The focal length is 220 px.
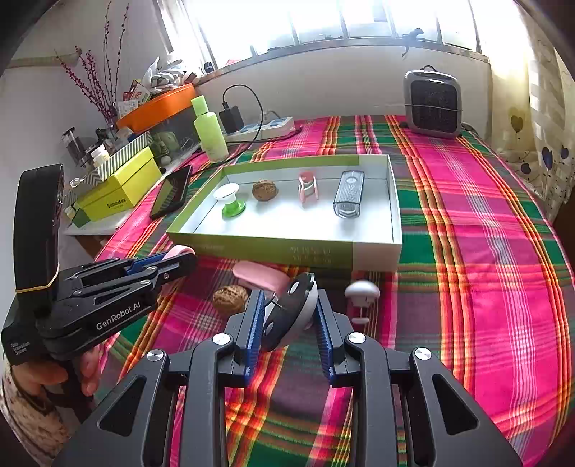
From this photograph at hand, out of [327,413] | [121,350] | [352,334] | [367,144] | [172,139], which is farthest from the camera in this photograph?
[172,139]

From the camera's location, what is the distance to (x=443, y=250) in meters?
0.165

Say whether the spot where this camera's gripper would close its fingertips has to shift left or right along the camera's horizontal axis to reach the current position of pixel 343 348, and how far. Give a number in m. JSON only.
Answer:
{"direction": "right", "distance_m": 0.020}

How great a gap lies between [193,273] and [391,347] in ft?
0.668

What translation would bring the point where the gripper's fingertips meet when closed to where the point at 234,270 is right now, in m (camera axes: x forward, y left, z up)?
(0.054, 0.045, 0.012)

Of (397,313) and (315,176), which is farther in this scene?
(315,176)

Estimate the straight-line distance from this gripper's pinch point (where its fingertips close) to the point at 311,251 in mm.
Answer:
58

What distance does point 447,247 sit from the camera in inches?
6.52

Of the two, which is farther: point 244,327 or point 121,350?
point 121,350

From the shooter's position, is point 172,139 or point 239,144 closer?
point 239,144

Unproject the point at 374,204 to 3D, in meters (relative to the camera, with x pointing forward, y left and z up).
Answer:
(0.228, -0.097, 0.040)

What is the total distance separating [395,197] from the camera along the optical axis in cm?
18.6

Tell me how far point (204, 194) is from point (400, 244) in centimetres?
25.1

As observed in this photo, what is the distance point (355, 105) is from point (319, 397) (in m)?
0.660

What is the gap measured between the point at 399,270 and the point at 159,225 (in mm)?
347

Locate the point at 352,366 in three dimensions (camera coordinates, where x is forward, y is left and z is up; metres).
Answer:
(0.068, -0.024, -0.045)

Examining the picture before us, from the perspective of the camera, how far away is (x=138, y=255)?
0.284 metres

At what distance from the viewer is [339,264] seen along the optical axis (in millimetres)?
178

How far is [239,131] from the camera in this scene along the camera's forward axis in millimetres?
504

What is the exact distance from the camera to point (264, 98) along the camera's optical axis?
578 mm

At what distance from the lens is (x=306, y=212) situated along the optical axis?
9.74 inches

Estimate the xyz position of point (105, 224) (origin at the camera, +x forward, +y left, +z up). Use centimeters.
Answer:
(43.4, 46.8, 4.3)

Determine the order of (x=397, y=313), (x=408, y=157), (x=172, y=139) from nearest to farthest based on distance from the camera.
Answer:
(x=397, y=313), (x=408, y=157), (x=172, y=139)

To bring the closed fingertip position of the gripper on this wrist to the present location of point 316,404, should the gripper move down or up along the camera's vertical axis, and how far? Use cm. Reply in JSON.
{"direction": "down", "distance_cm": 6.9}

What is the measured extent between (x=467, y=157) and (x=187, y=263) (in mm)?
429

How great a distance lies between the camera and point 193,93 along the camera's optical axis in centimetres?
54.8

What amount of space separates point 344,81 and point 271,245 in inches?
22.24
